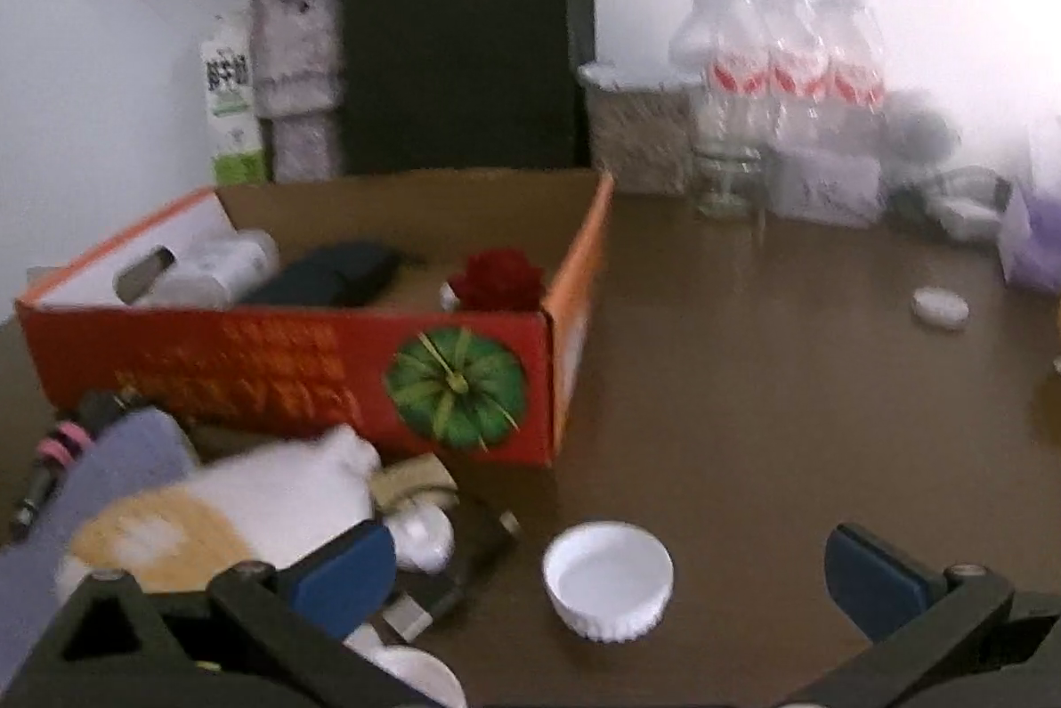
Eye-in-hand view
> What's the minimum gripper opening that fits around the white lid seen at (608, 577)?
4.2 cm
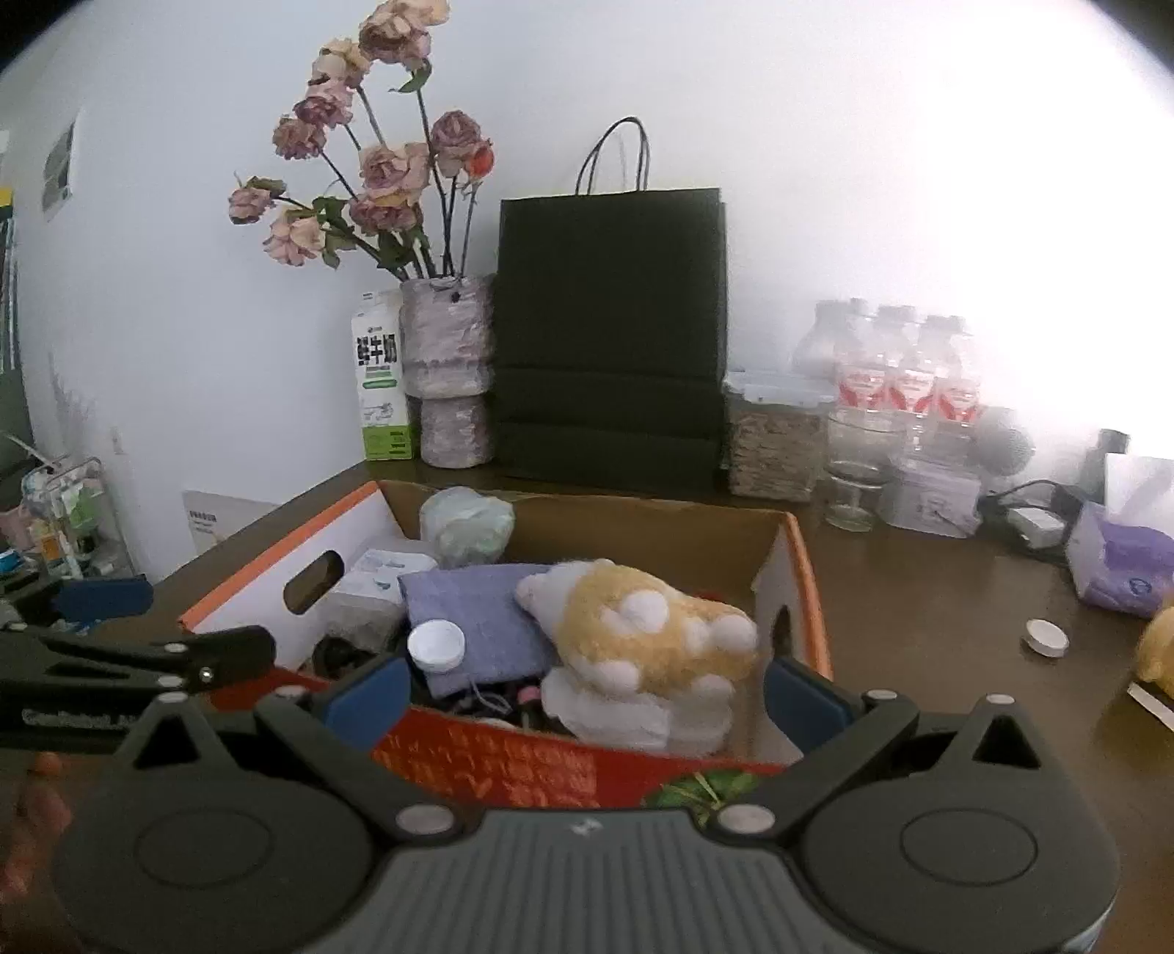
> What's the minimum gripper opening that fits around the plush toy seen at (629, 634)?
5.9 cm
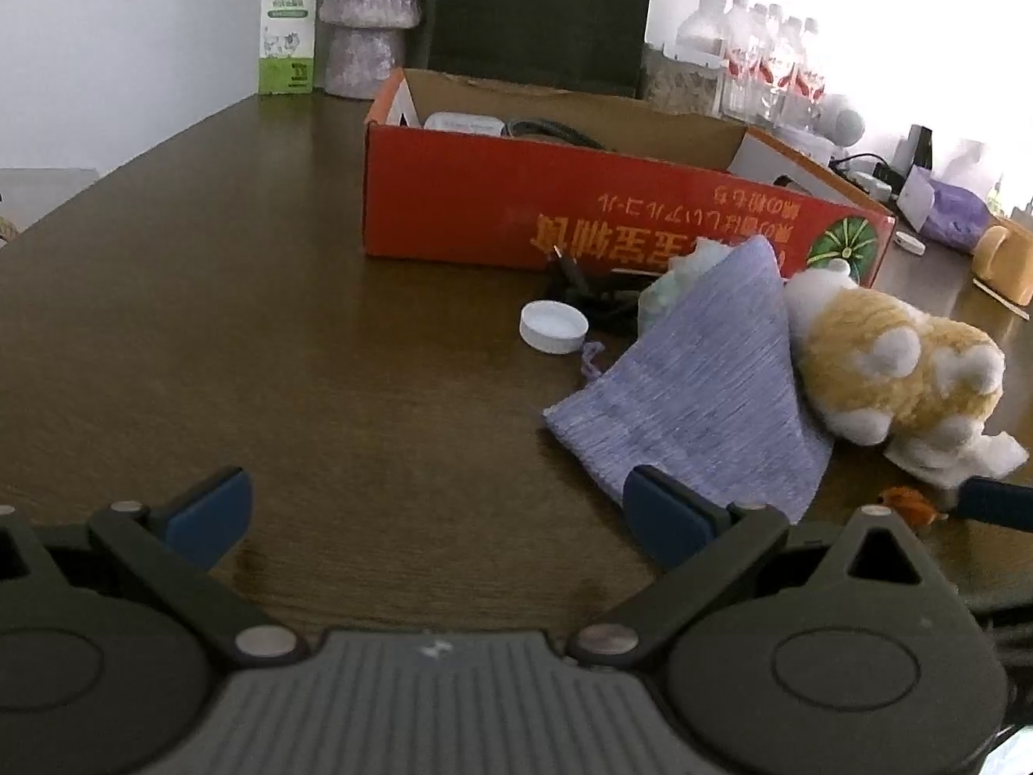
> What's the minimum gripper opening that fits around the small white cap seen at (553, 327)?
2.9 cm
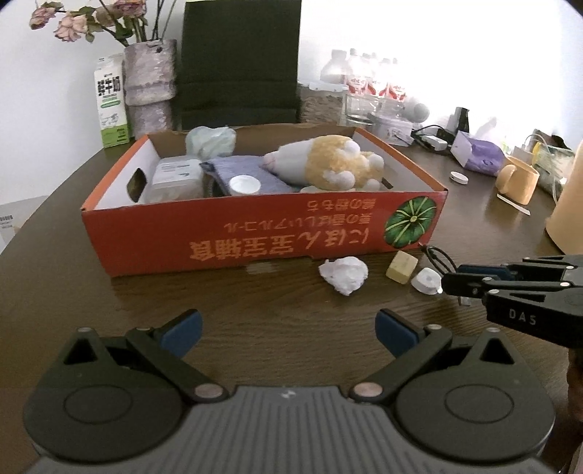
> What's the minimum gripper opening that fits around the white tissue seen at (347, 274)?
3.0 cm
